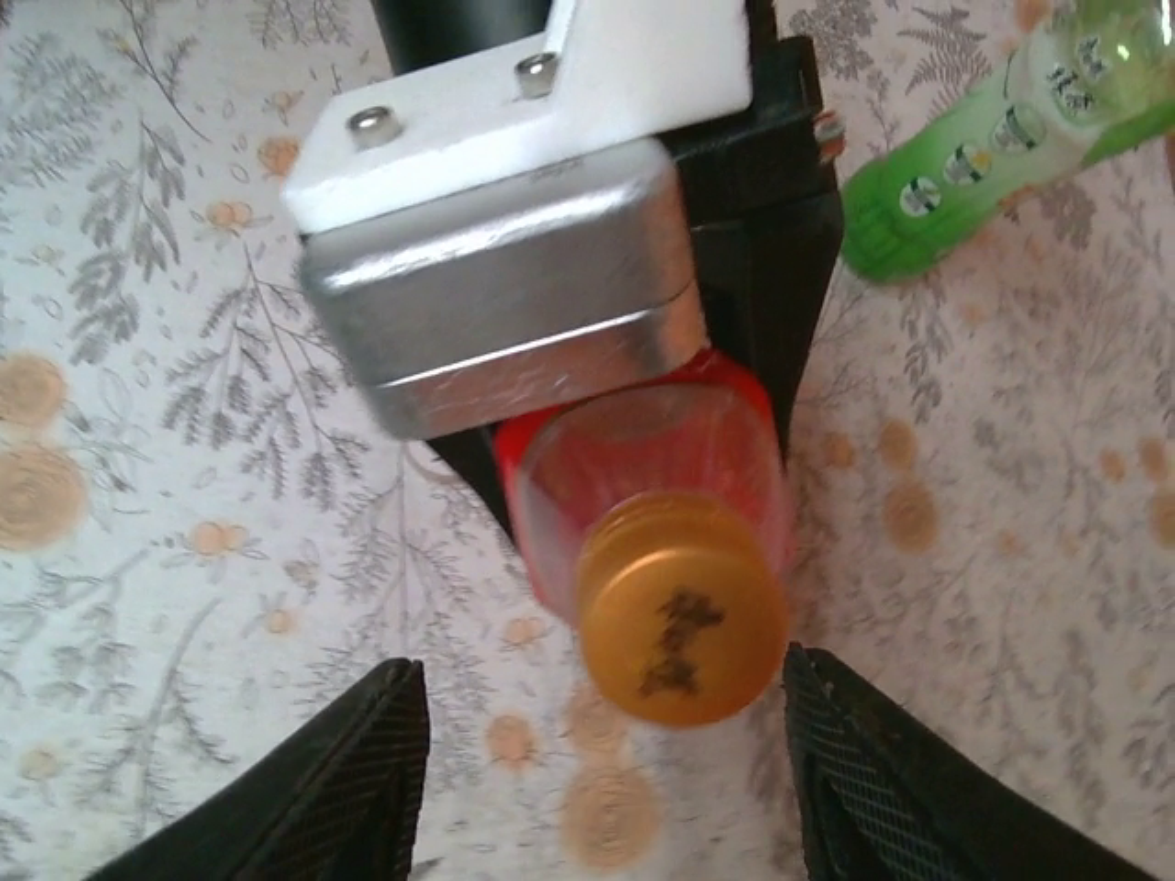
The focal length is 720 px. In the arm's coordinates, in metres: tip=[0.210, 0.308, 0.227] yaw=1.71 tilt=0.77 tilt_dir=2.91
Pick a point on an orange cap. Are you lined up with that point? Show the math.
Orange cap: pixel (680, 634)
Going straight down, the gripper lands at: (600, 685)
Gap right in the image ≈ 0.010 m
Gap up in the image ≈ 0.007 m
Image right, in the arm's axes = (cos(yaw), sin(yaw)) = (cos(1.71), sin(1.71)) = (-0.139, 0.990)
Image up, in the arm's axes = (-sin(yaw), cos(yaw)) = (-0.990, -0.139)
Move = gap right × image right + gap up × image up = 0.010 × (-0.139, 0.990) + 0.007 × (-0.990, -0.139) = (-0.008, 0.009) m
New position = tip + move = (0.210, 0.308) + (-0.008, 0.009) = (0.202, 0.317) m
Length of the move = √((-0.008)² + 0.009²) = 0.012 m
Lined up (within 0.02 m)? 0.012 < 0.02, so yes
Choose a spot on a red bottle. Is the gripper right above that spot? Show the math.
Red bottle: pixel (643, 459)
Going straight down, the gripper lands at: (600, 685)
Gap right in the image ≈ 0.015 m
Gap up in the image ≈ 0.037 m
Image right, in the arm's axes = (cos(yaw), sin(yaw)) = (cos(1.71), sin(1.71)) = (-0.139, 0.990)
Image up, in the arm's axes = (-sin(yaw), cos(yaw)) = (-0.990, -0.139)
Move = gap right × image right + gap up × image up = 0.015 × (-0.139, 0.990) + 0.037 × (-0.990, -0.139) = (-0.039, 0.010) m
New position = tip + move = (0.210, 0.308) + (-0.039, 0.010) = (0.171, 0.318) m
Length of the move = √((-0.039)² + 0.010²) = 0.040 m
Lined up (within 0.02 m)? 0.040 ≥ 0.02, so no
